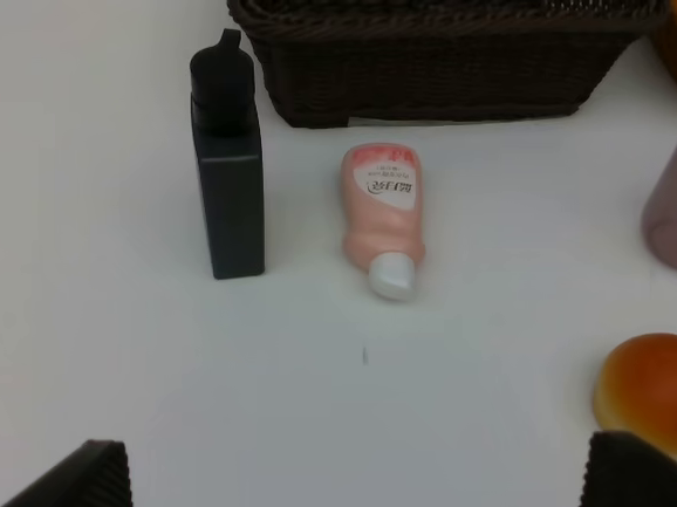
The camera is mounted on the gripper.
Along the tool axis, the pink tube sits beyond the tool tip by 0.32 m.
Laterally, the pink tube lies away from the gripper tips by 0.03 m to the right.
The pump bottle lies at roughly 0.37 m from the camera.
